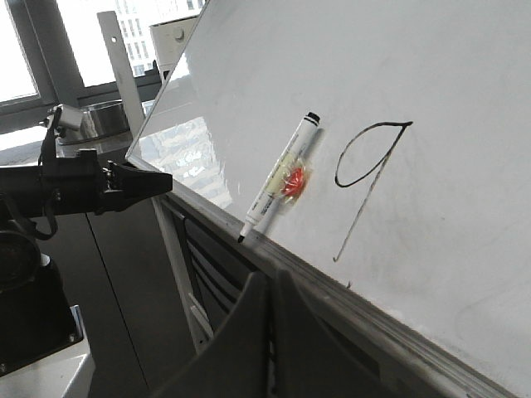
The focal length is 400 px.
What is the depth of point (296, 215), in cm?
36.6
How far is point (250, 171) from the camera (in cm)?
46.1
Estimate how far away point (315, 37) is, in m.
0.468
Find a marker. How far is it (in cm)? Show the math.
Pixel: (303, 136)
Edges: (239, 242), (316, 115)
Span in the image = √((316 - 239)² + (242 - 115)²) = 149 px
Actual span ≈ 14.5 cm
Distance = focal length × actual span / span in the image = 400 × 14.5 / 149 = 38.9 cm
